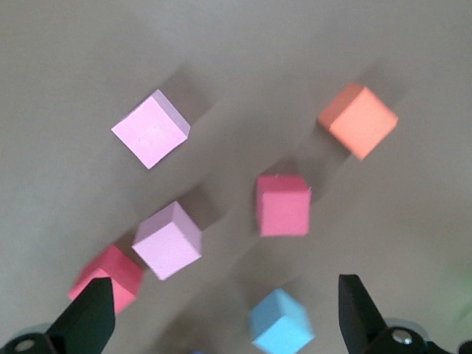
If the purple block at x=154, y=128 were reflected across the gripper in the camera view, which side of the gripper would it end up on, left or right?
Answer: right
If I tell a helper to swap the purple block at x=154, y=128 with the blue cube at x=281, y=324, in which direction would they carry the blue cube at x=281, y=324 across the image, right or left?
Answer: left
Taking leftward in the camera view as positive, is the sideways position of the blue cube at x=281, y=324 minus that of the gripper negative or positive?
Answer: negative
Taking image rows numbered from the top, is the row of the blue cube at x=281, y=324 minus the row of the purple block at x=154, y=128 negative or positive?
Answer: positive
